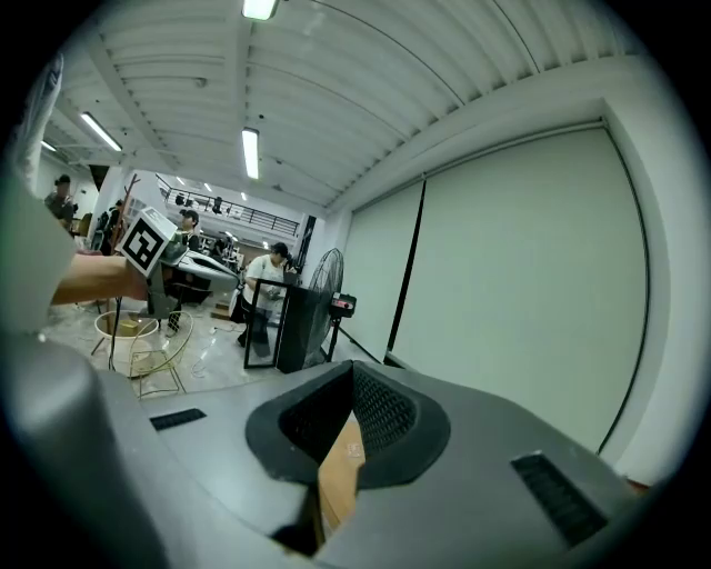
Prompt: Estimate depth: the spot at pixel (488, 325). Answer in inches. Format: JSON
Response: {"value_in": 35.0}

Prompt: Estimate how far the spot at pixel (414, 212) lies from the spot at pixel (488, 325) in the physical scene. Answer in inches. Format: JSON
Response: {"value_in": 51.3}

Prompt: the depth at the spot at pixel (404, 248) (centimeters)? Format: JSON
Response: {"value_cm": 171.3}

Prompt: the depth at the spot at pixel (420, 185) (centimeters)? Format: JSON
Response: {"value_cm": 167.0}

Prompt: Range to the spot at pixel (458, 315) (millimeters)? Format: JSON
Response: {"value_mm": 1086}

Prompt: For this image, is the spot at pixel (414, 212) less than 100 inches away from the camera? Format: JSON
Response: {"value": true}

